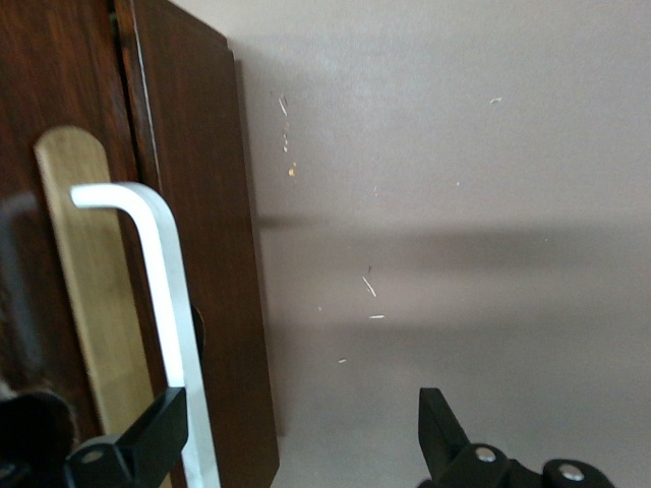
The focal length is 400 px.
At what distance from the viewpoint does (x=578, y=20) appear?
0.739ft

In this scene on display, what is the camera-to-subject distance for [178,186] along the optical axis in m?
0.199

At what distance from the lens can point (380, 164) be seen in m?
0.266

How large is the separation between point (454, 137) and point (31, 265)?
0.758 ft

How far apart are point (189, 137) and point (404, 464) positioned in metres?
0.291

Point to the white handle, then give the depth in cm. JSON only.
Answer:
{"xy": [163, 295], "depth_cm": 13.7}

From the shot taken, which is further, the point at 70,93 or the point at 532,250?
the point at 532,250

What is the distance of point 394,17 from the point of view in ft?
0.800

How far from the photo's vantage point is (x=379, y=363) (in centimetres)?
30.1

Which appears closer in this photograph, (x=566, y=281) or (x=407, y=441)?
(x=566, y=281)

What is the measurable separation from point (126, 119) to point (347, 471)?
0.309 metres

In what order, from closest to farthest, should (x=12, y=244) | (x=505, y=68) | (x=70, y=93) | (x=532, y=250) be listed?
(x=12, y=244) → (x=70, y=93) → (x=505, y=68) → (x=532, y=250)

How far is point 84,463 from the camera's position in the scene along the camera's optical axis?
0.102m

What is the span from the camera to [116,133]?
0.170 meters

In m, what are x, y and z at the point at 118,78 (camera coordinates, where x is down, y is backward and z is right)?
(-0.075, -0.172, -0.092)

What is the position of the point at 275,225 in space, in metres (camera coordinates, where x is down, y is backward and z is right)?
(-0.017, -0.292, -0.040)

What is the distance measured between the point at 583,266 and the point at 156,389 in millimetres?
263

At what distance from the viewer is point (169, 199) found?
0.625ft
